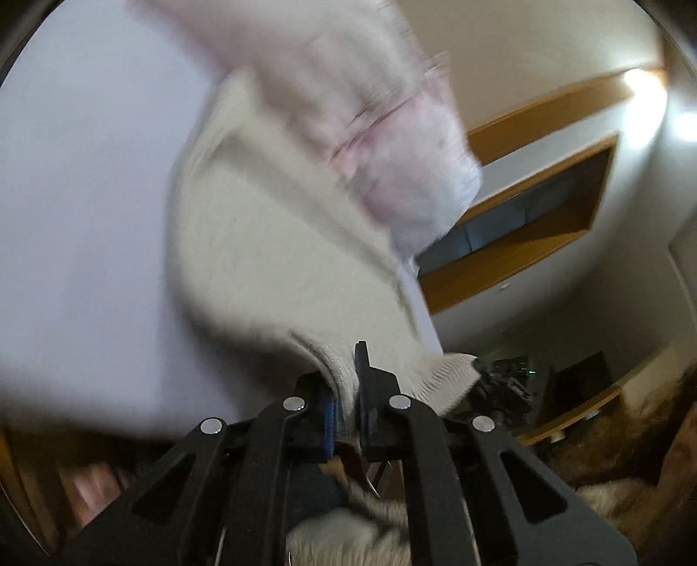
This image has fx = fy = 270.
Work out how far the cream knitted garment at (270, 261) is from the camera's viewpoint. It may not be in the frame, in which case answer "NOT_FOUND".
The camera is 19.5cm from the cream knitted garment at (270, 261).
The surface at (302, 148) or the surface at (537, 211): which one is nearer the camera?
I'd say the surface at (302, 148).
